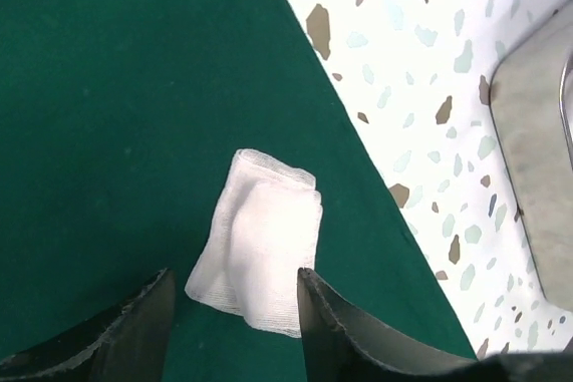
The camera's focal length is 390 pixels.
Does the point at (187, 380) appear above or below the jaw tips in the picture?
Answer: Below
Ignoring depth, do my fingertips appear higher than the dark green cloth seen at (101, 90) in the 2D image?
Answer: No
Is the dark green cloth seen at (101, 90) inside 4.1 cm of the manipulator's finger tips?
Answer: No
